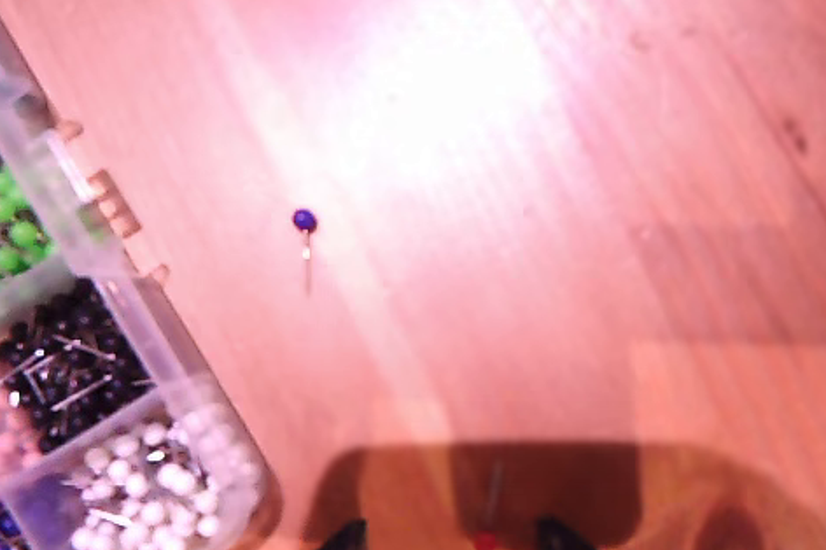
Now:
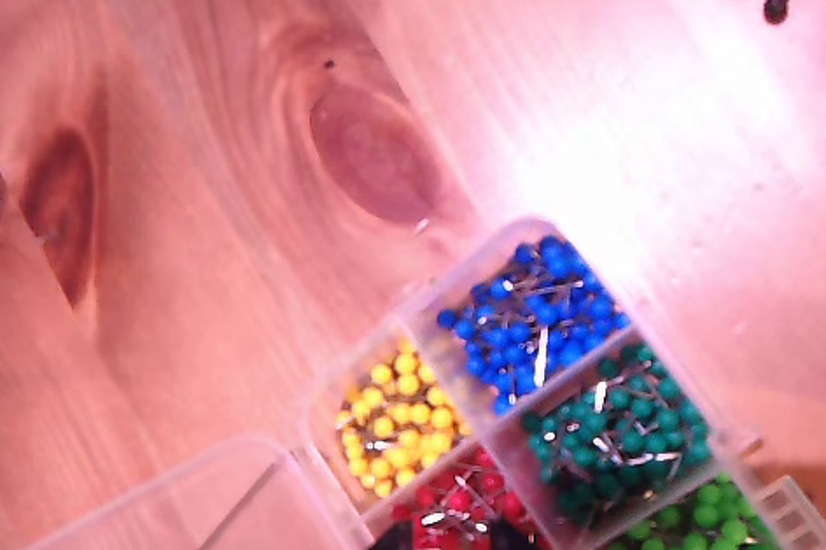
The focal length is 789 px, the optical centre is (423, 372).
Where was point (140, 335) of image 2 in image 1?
out of view
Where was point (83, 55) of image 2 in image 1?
out of view
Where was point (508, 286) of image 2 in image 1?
out of view
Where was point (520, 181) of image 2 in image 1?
out of view
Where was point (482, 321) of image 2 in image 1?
out of view
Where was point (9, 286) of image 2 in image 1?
out of view
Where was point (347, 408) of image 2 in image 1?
out of view
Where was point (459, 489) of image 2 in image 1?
out of view
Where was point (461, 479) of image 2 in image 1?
out of view
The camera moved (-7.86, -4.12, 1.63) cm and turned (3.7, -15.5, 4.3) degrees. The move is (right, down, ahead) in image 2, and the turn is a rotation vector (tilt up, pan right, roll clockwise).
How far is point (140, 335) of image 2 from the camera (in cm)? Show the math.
In image 1: out of view, so can't triangulate
Depth by eye ~ 17.8 cm
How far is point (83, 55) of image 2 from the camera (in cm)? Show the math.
In image 1: out of view, so can't triangulate
Depth by eye ~ 18.0 cm
